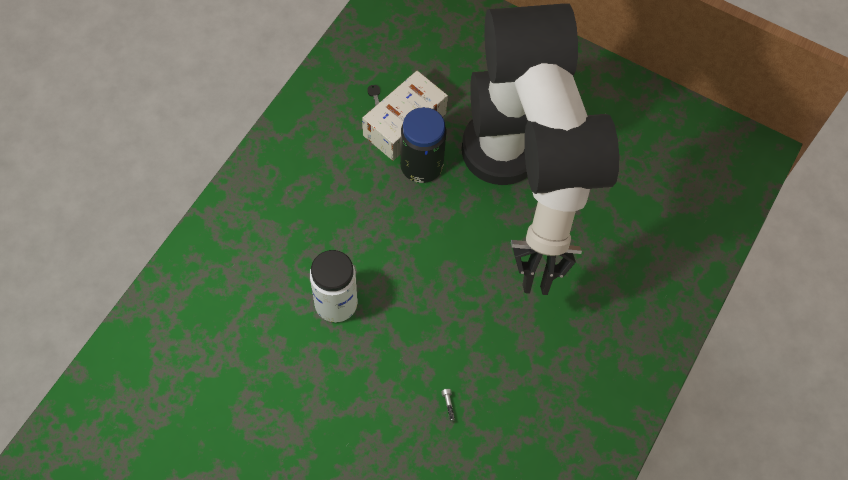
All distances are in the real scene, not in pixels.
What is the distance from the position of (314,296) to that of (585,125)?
48.0 cm

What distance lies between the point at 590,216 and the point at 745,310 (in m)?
1.034

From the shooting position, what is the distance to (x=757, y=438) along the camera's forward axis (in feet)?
8.171

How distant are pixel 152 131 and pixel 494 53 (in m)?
1.586

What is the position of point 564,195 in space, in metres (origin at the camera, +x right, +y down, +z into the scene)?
(0.193, -0.061, 1.468)

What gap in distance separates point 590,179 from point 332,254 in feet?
1.286

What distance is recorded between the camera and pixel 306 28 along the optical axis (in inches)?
116.12

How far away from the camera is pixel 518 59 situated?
1418mm

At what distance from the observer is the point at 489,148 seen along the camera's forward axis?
173.8 cm

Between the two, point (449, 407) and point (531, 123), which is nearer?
point (531, 123)

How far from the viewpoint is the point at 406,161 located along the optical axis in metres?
1.727

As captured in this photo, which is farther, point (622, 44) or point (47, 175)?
point (47, 175)

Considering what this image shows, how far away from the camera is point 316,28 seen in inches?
116.16

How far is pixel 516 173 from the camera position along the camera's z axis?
5.742ft

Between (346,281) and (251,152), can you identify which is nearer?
(346,281)

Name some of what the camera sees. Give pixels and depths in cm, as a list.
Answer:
- box (396, 109): 176.7 cm

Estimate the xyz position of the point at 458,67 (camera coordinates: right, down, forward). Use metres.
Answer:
(0.061, -0.303, 1.876)

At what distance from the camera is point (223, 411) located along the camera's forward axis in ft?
5.248
